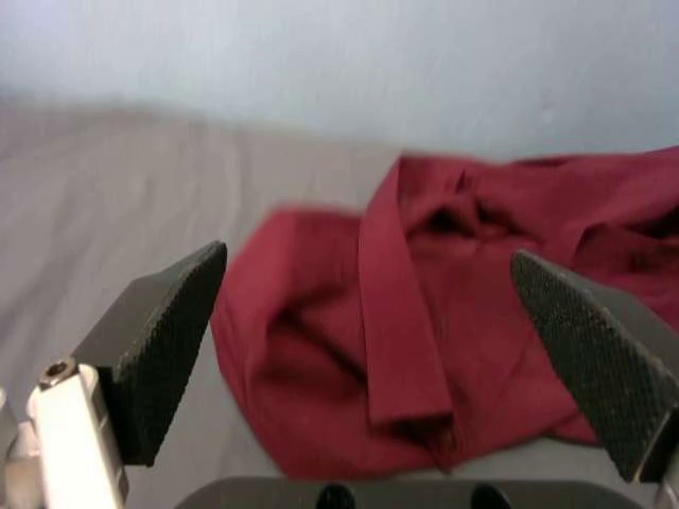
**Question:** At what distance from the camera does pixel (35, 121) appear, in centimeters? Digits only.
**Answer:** 51.4

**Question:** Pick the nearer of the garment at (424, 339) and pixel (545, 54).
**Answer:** garment at (424, 339)

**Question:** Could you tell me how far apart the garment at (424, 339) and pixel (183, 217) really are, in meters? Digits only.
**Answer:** 0.286

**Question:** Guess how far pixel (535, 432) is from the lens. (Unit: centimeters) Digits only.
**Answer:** 24.3

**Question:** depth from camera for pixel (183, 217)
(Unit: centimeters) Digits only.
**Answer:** 38.4

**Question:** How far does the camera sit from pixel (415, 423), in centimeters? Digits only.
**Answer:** 23.2

